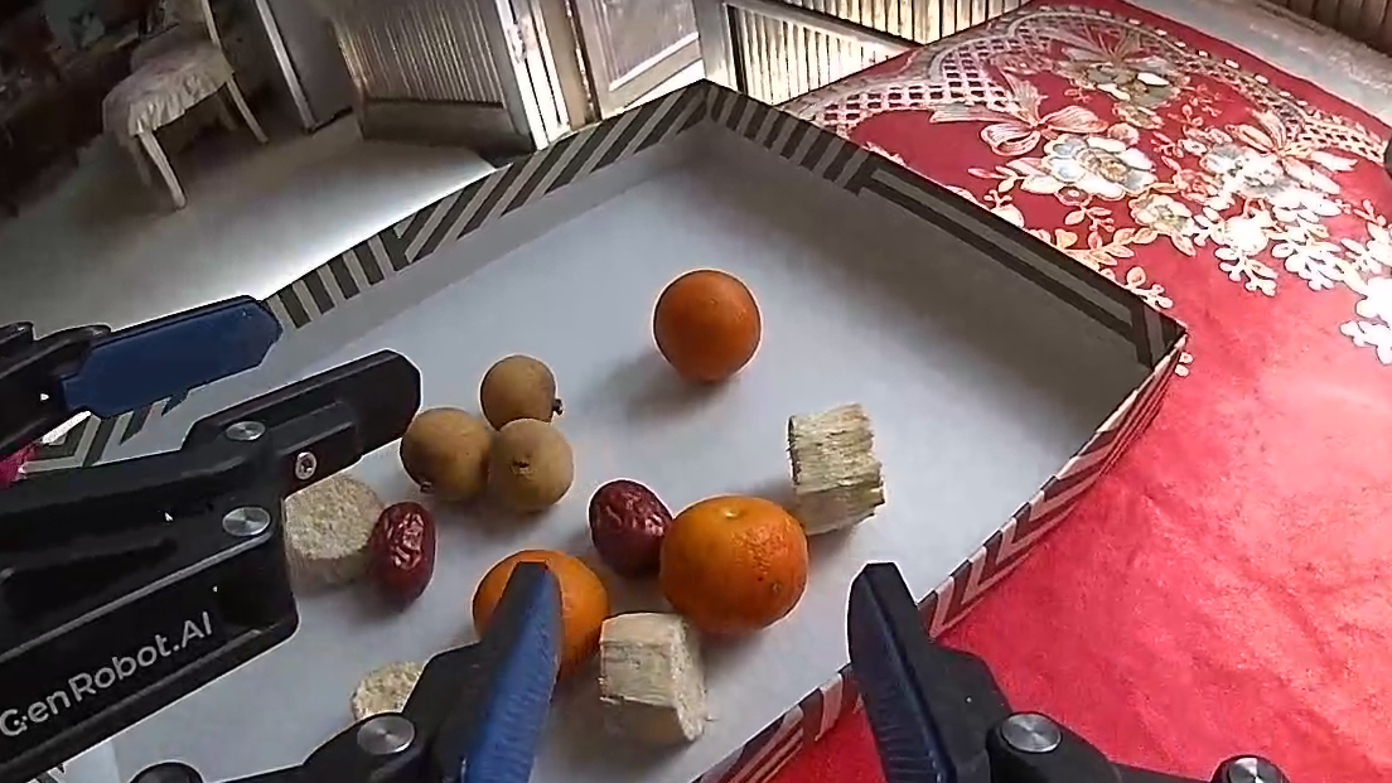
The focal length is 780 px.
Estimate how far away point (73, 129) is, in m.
3.032
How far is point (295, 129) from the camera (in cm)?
246.7
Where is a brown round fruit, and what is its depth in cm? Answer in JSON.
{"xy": [444, 452], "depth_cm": 21.0}
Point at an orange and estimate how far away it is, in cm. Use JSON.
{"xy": [731, 560], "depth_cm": 16.7}
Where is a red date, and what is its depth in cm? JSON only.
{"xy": [402, 542], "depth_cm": 19.8}
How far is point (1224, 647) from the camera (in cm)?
15.7
